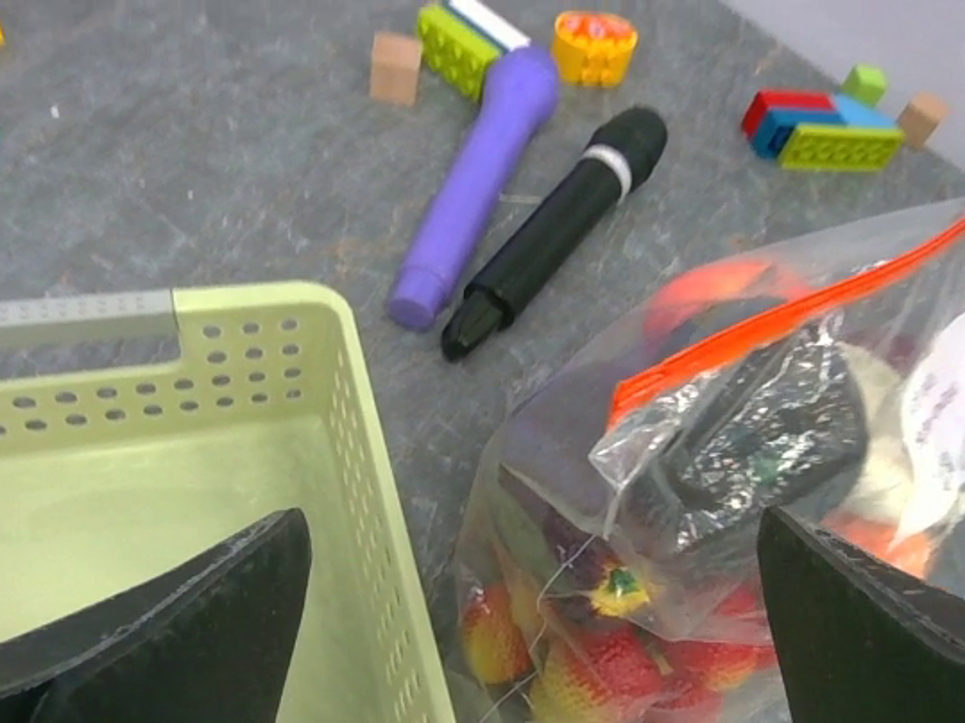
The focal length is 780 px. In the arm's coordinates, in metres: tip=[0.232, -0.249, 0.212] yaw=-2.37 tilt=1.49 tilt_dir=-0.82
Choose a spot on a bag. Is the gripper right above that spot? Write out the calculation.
Bag: at (786, 389)
Going straight down, the gripper lands at: (458, 699)
Offset right in the image ≈ 0.066 m
Offset up in the image ≈ 0.048 m
Image right, in the arm's axes = (cos(yaw), sin(yaw)) = (cos(-2.37), sin(-2.37)) = (-0.717, -0.697)
Image up, in the arm's axes = (-sin(yaw), cos(yaw)) = (0.697, -0.717)
Move = offset right × image right + offset up × image up = 0.066 × (-0.717, -0.697) + 0.048 × (0.697, -0.717) = (-0.014, -0.080) m
New position = tip + move = (0.232, -0.249) + (-0.014, -0.080) = (0.218, -0.329) m
Distance to move = √((-0.014)² + (-0.080)²) = 0.081 m
Lined up (within 0.02 m)? 0.081 ≥ 0.02, so no
